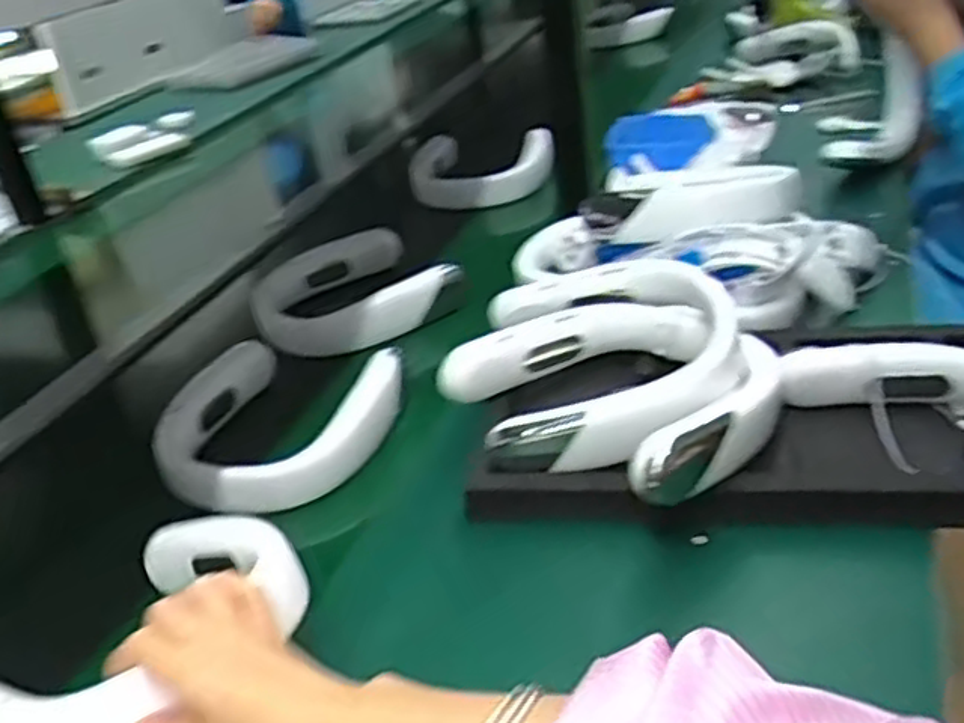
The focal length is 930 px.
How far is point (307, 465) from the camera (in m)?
0.80
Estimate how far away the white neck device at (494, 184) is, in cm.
133.3
